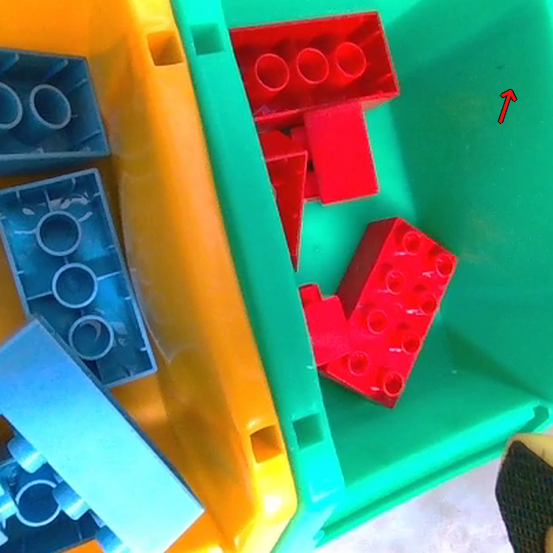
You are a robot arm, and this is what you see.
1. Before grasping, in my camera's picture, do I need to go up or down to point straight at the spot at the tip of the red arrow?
up
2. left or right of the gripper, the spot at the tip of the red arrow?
right
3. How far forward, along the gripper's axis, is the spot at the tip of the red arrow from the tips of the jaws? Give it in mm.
approx. 110 millimeters
